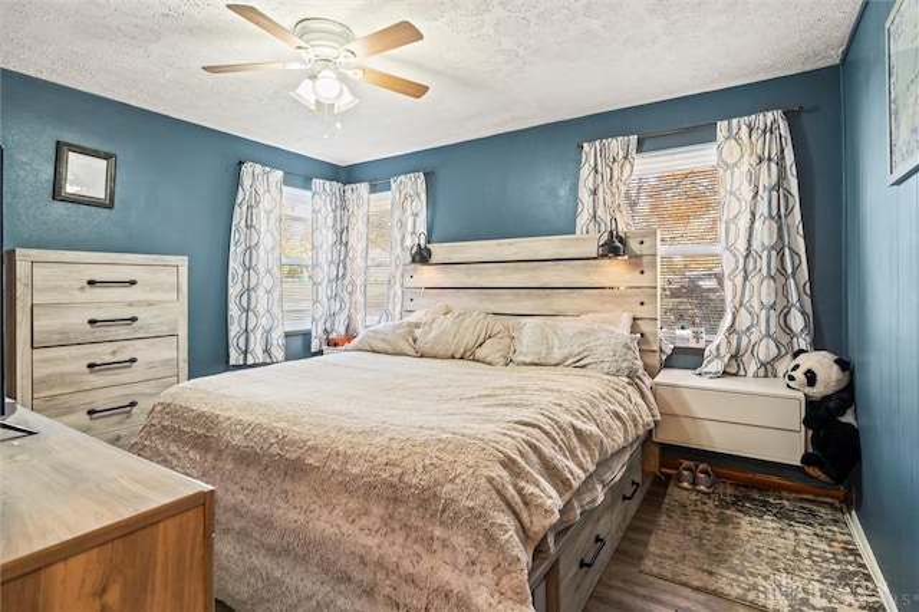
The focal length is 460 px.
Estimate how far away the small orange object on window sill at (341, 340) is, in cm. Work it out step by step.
Endpoints: (326, 340), (356, 337)
Real size ≈ 29.7 cm
Apparent size = √((356 - 326)² + (340 - 337)²) = 30 px
Distance from the camera = focal length × real size / apparent size = 460 × 29.7 / 30 = 455.4 cm
